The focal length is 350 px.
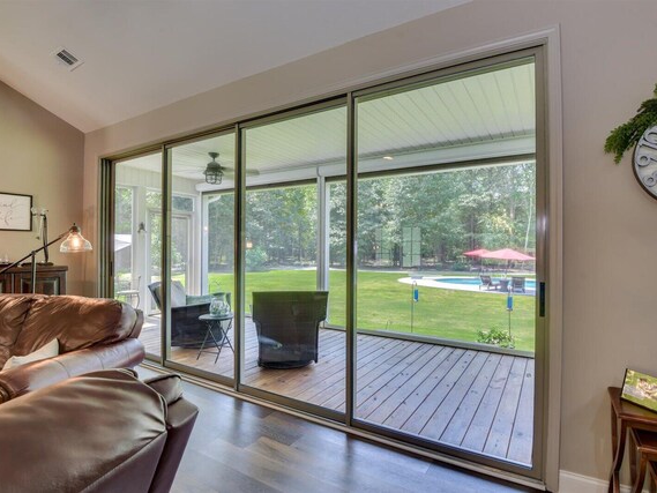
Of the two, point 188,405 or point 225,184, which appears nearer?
point 188,405

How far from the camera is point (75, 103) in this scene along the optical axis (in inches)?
168

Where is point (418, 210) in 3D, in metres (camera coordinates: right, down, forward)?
(0.83, -0.33, 3.17)

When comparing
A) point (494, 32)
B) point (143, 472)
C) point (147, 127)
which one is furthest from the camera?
point (147, 127)

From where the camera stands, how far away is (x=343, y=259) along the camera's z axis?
2702 mm

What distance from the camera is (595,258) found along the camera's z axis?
5.79ft

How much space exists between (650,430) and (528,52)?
6.37ft

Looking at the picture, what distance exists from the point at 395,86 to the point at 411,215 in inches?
45.9

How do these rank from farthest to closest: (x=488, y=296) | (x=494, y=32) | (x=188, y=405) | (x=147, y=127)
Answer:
(x=147, y=127) → (x=488, y=296) → (x=494, y=32) → (x=188, y=405)

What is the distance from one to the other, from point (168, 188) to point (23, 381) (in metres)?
2.68

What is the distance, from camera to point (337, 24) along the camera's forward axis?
2.42 metres

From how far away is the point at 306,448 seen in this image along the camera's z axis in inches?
90.1

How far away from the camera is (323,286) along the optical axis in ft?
10.0

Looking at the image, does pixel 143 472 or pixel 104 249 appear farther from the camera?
pixel 104 249

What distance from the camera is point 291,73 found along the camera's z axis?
281cm

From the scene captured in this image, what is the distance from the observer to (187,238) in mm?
3925

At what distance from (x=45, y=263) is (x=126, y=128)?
5.99ft

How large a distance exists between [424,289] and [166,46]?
3.23 meters

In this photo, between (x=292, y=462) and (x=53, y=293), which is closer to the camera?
(x=292, y=462)

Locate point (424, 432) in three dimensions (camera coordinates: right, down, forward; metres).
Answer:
(0.67, 1.30, 2.41)

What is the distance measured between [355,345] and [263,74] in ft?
7.69

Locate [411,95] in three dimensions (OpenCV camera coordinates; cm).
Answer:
(63, -114, 260)

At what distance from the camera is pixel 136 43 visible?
3.11 metres
